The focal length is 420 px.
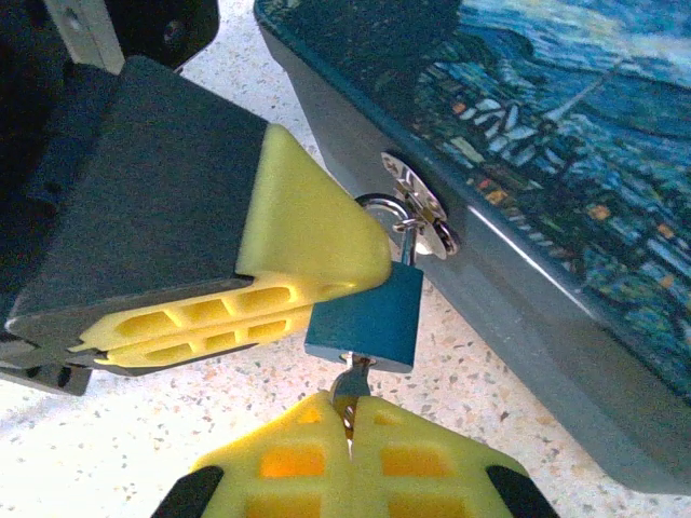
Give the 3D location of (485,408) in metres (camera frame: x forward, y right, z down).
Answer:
(0.144, 0.047, 0.050)

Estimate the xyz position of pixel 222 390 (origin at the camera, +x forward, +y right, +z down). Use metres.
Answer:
(0.177, -0.052, 0.053)

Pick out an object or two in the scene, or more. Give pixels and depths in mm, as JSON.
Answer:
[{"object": "dark blue box", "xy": [561, 324], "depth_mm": 87}, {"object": "small blue padlock", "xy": [367, 313], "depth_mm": 93}, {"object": "metal hasp", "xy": [419, 207], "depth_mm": 108}, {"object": "key", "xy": [351, 378], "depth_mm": 91}]

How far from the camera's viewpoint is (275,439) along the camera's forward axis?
0.236 ft

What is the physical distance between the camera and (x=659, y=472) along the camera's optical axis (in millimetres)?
93

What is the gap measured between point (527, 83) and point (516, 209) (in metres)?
0.033

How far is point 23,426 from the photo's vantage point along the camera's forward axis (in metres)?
0.201

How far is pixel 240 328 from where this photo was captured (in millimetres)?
97

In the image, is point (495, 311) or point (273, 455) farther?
point (495, 311)

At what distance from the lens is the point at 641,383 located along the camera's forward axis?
2.93 inches

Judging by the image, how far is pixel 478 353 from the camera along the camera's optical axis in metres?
0.151

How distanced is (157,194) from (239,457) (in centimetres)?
4.6

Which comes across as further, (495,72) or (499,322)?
(499,322)

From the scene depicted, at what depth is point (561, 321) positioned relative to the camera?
8.6 cm

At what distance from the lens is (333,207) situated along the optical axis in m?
0.089

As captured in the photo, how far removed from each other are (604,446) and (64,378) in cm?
14.7

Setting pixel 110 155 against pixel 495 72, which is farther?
pixel 495 72

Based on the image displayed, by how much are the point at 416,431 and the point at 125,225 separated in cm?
6.1
